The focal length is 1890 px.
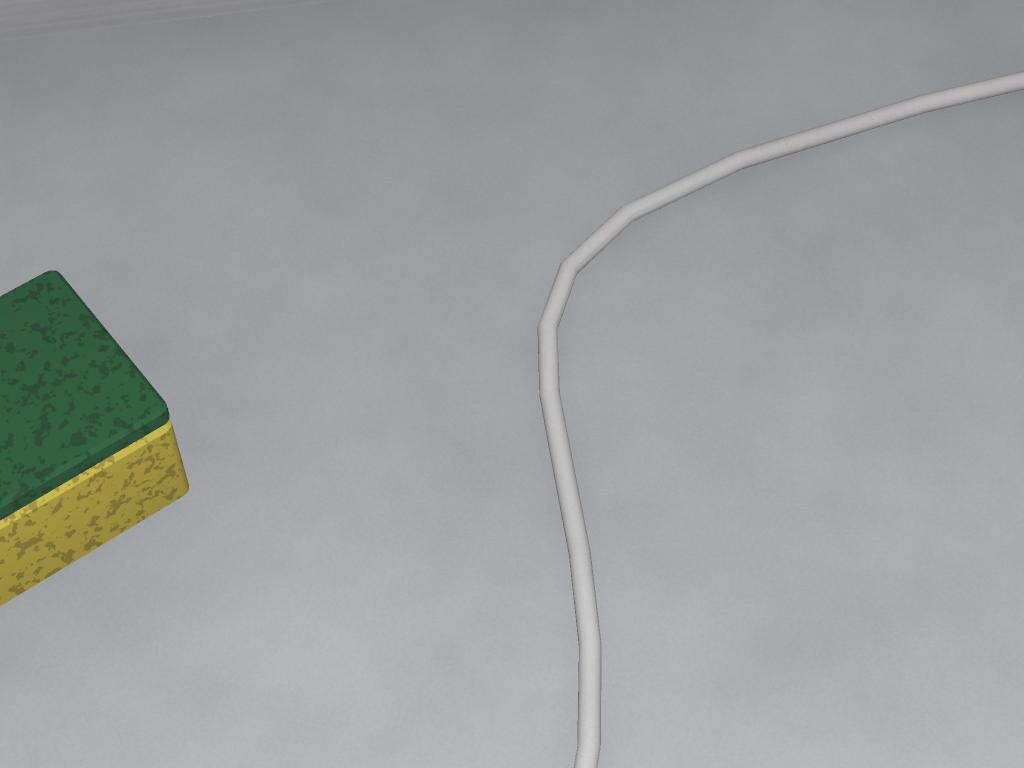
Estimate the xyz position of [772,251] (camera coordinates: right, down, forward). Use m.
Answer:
(0.071, -0.036, 0.515)

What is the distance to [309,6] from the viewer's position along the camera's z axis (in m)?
0.577

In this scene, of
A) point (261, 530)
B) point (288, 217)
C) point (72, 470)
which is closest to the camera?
point (72, 470)

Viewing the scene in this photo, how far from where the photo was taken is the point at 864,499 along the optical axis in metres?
0.466

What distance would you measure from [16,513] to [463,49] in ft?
0.690

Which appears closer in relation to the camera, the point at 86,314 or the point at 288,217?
the point at 86,314

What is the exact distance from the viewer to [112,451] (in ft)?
1.437

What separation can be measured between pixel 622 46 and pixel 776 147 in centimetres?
6.3

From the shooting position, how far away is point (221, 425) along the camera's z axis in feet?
1.585

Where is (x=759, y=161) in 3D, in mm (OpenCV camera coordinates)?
(70, -63, 532)

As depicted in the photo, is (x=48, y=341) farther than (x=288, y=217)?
No

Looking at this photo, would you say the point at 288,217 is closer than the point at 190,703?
No

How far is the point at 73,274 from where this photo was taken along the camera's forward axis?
51.4 centimetres

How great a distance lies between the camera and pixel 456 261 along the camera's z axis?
1.689ft

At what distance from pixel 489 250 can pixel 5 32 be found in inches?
6.67

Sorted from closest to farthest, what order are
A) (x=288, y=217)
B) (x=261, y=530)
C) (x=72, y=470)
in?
(x=72, y=470)
(x=261, y=530)
(x=288, y=217)

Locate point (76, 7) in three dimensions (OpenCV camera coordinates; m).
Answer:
(-0.130, -0.113, 0.564)

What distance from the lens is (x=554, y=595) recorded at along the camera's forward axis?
1.481ft

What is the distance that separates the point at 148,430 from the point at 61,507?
0.088ft

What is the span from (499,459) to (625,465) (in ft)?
0.104

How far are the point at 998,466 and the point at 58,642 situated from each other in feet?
0.767

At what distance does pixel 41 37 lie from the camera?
22.47 inches

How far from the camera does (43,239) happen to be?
522 mm
